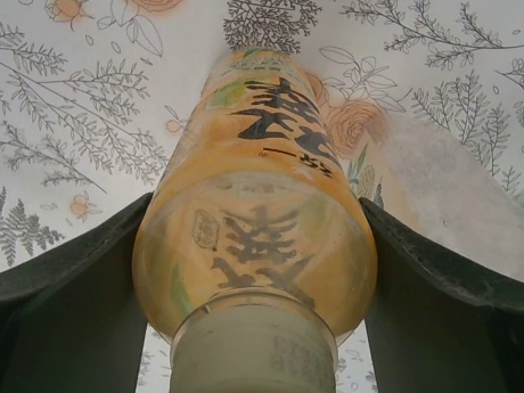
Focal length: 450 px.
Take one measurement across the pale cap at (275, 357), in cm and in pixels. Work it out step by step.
Physical size ≈ 3.1 cm
Opposite edges: (171, 357), (333, 357)
Size in the image = 333 - 171 = 162 px
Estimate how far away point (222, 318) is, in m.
0.08
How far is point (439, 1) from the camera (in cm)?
24.3
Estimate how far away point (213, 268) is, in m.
0.09
